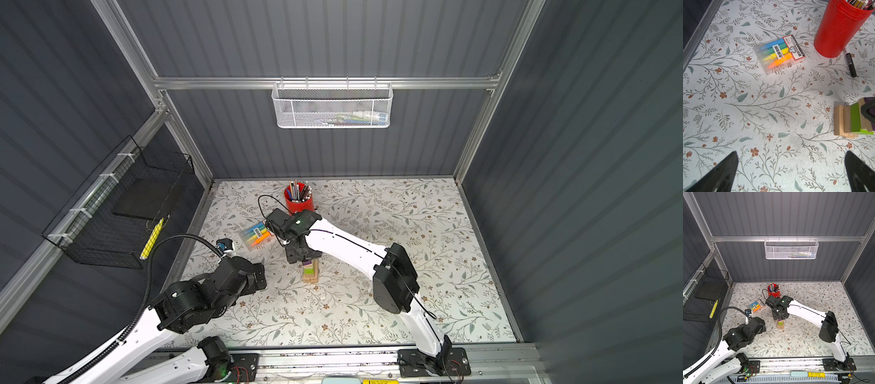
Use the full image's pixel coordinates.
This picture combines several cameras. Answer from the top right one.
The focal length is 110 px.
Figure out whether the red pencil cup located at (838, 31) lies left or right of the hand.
right
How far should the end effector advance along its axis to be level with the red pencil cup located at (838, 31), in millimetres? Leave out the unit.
269
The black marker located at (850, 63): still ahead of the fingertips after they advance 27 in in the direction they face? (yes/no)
No
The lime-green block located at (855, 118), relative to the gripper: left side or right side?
right
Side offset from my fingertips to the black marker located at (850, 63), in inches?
8.0 right
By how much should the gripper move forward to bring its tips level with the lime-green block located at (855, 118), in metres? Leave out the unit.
0.129
